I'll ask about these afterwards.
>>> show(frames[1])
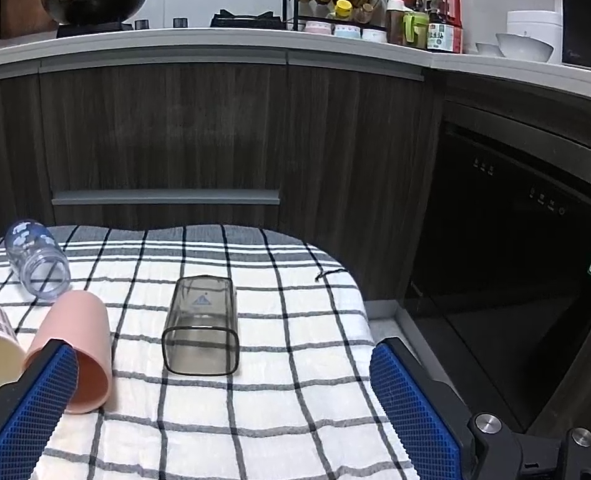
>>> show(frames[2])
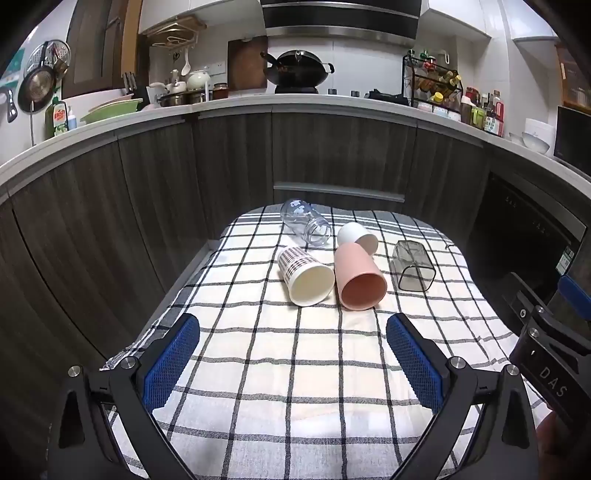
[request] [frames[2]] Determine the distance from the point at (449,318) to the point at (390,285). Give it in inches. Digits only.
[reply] 5.2
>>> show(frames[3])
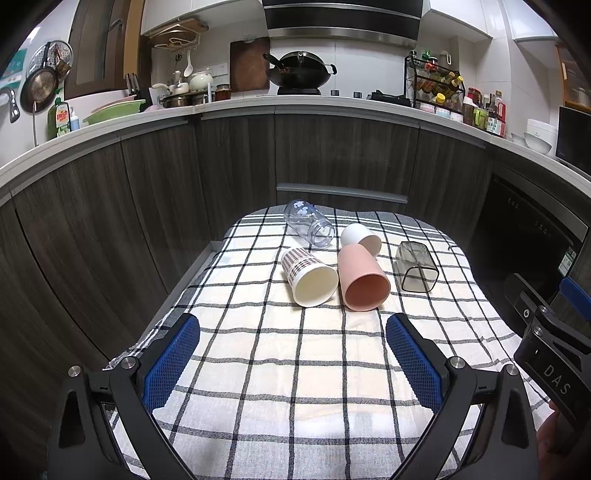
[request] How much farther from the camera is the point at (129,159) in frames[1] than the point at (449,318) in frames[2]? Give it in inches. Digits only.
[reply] 21.2
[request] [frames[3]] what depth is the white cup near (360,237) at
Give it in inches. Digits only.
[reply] 16.1
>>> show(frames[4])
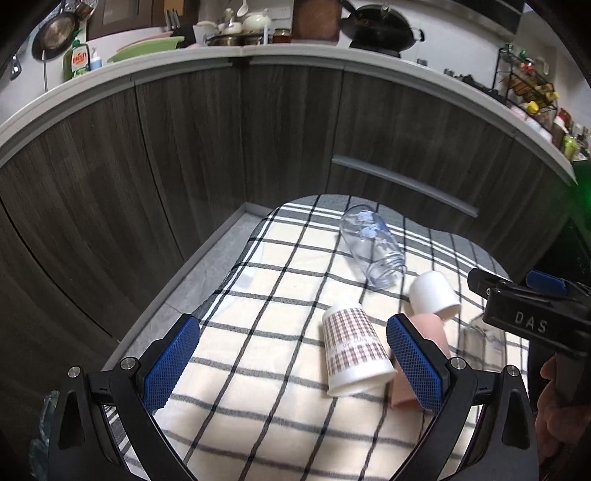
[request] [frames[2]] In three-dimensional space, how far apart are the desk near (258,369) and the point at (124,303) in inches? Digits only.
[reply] 25.6
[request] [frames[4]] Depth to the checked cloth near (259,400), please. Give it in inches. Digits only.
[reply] 8.3
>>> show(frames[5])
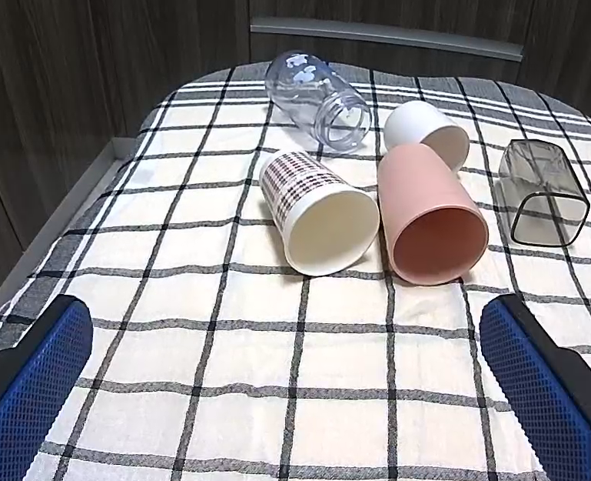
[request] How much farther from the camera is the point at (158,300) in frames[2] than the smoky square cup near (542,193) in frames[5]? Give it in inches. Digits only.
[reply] 18.8
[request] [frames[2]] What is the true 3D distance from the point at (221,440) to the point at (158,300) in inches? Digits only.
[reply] 32.0
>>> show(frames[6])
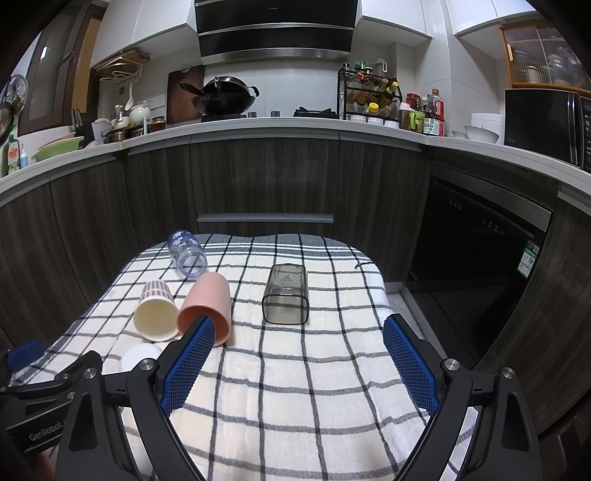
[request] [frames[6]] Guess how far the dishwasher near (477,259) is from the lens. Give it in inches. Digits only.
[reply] 21.8
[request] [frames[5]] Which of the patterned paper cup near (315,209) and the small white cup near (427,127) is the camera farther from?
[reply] small white cup
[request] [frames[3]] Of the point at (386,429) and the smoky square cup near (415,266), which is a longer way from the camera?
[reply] smoky square cup near (415,266)
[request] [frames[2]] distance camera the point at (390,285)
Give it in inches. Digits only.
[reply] 15.3
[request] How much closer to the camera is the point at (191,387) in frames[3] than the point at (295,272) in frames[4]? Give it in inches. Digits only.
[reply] 4.4
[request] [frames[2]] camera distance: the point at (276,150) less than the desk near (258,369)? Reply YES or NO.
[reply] NO
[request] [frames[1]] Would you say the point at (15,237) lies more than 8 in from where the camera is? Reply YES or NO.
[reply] YES
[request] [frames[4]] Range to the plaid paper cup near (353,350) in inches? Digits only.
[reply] 7.8
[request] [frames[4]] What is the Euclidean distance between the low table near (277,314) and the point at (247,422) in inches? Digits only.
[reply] 5.6
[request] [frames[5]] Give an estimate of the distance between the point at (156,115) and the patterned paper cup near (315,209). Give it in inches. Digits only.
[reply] 11.7
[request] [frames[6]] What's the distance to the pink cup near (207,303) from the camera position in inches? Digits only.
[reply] 10.3
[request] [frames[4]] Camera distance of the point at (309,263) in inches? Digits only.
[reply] 13.7
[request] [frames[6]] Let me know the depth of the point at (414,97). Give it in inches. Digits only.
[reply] 36.7
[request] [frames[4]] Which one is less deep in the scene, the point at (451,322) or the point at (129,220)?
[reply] point at (451,322)
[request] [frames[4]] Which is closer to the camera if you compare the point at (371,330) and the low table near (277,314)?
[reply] point at (371,330)
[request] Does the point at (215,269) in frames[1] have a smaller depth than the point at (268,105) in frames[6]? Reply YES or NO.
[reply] YES
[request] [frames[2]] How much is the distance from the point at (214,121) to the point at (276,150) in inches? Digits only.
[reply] 12.6
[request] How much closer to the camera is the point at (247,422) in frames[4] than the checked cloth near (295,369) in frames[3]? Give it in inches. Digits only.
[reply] 2.7
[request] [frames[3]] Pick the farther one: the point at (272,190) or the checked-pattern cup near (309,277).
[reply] point at (272,190)
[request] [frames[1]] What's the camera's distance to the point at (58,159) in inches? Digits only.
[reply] 31.8
